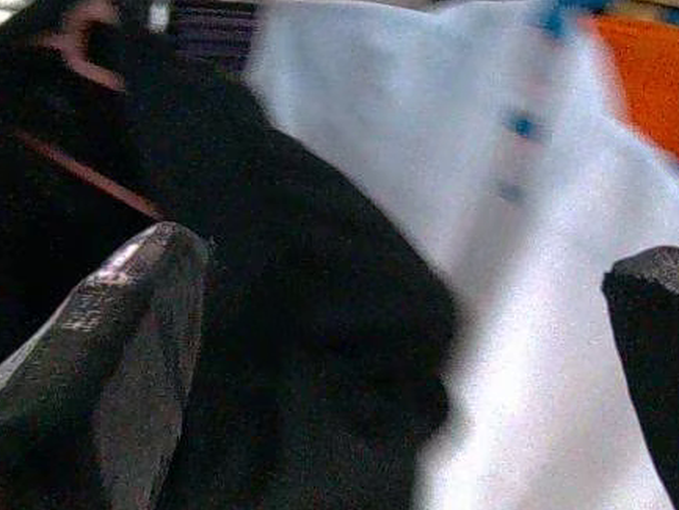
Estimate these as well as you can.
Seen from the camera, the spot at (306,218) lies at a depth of 0.263 m.
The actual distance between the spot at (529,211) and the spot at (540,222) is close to 0.009 m.
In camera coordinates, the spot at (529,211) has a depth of 0.356 m.
